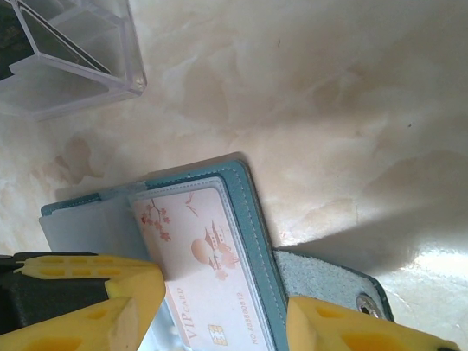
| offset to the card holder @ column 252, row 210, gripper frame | right: 0.016m, up: 0.003m, forward: 0.051m |
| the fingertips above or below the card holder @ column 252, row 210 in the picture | below |
